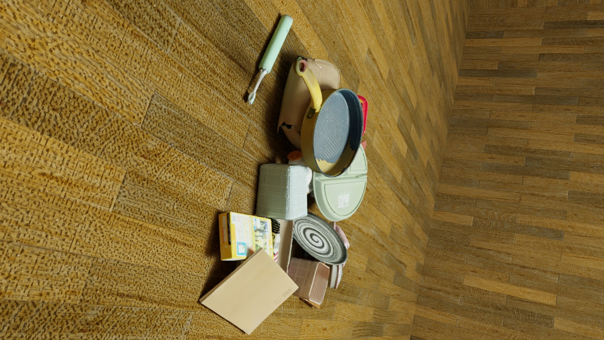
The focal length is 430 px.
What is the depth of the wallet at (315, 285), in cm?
124.1
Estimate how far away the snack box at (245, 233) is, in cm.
85.0
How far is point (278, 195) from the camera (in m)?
0.891
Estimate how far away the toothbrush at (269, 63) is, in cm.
87.8
